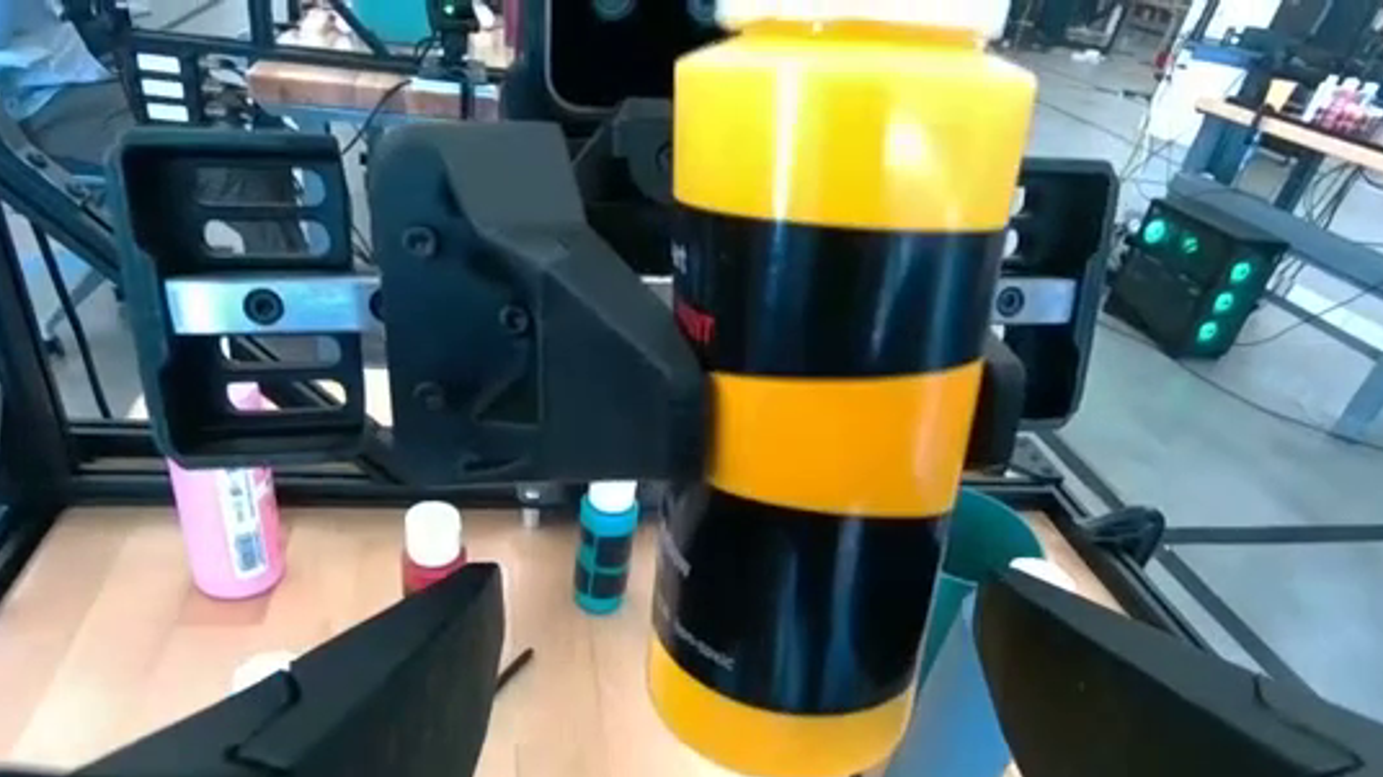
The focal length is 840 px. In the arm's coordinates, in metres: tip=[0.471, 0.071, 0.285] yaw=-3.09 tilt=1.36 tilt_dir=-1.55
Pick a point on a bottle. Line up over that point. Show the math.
Bottle: pixel (847, 107)
Going straight down, the gripper lands at: (751, 599)
Offset right in the image ≈ -0.002 m
Offset up in the image ≈ -0.006 m (measured in the arm's xy plane; from this camera angle, the point appears above the landing spot)
Image right, in the arm's axes = (cos(yaw), sin(yaw)) = (cos(-3.09), sin(-3.09)) = (-0.999, -0.052)
Image up, in the arm's axes = (-sin(yaw), cos(yaw)) = (0.052, -0.999)
Move = offset right × image right + offset up × image up = -0.002 × (-0.999, -0.052) + (-0.006) × (0.052, -0.999) = (0.002, 0.006) m
Goal = tip + move = (0.471, 0.071) + (0.002, 0.006) = (0.473, 0.077) m
Distance to move = √(0.002² + 0.006²) = 0.006 m
Lined up before the move (within 0.02 m)? 0.006 < 0.02, so yes
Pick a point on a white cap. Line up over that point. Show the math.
White cap: pixel (429, 517)
Going straight down, the gripper lands at: (751, 599)
Offset right in the image ≈ -0.111 m
Offset up in the image ≈ 0.258 m
Image right, in the arm's axes = (cos(yaw), sin(yaw)) = (cos(-3.09), sin(-3.09)) = (-0.999, -0.052)
Image up, in the arm's axes = (-sin(yaw), cos(yaw)) = (0.052, -0.999)
Move = offset right × image right + offset up × image up = -0.111 × (-0.999, -0.052) + 0.258 × (0.052, -0.999) = (0.124, -0.252) m
Goal = tip + move = (0.471, 0.071) + (0.124, -0.252) = (0.595, -0.181) m
Distance to move = √(0.124² + (-0.252)²) = 0.281 m
Lined up before the move (within 0.02 m)? 0.281 ≥ 0.02, so no
